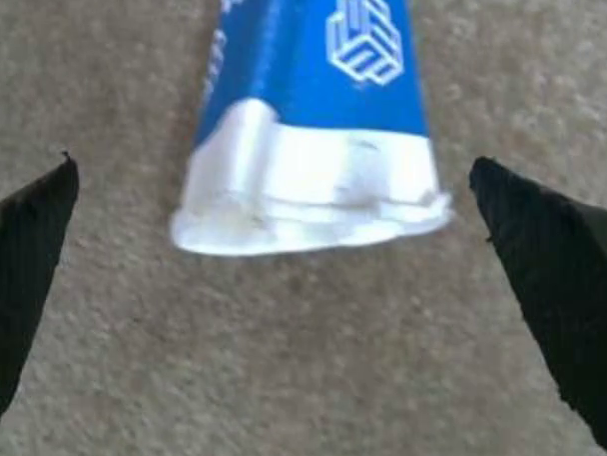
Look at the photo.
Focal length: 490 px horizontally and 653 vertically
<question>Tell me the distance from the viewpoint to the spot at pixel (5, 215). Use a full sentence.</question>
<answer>The spot at pixel (5, 215) has a depth from the camera of 8.6 centimetres.</answer>
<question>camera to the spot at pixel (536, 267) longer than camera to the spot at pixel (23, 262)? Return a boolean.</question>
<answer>true</answer>
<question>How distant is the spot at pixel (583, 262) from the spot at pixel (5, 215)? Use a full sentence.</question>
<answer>The direct distance between the spot at pixel (5, 215) and the spot at pixel (583, 262) works out to 10.8 centimetres.</answer>
